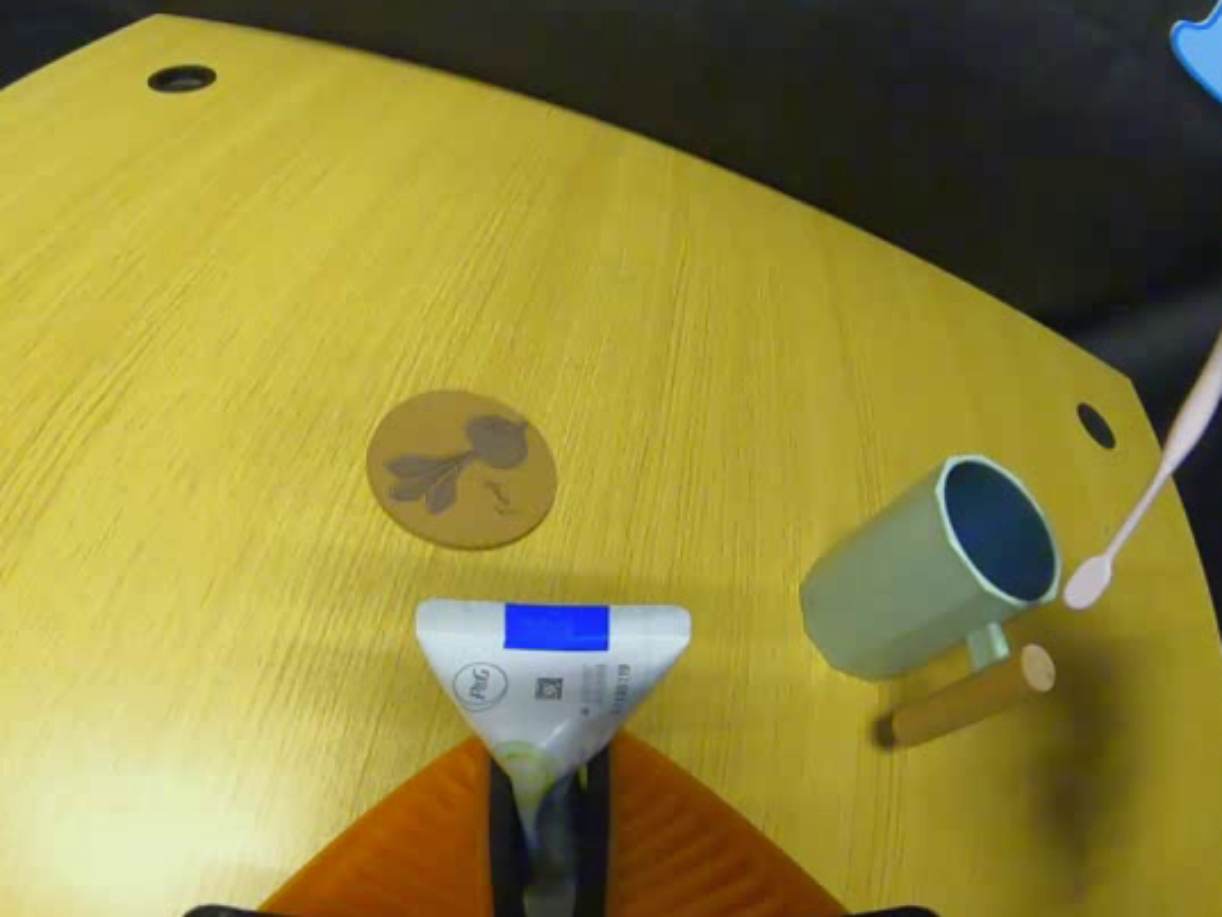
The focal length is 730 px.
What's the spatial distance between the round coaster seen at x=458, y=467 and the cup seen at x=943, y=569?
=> Around 20.0 centimeters.
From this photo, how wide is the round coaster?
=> Around 8.2 centimeters.
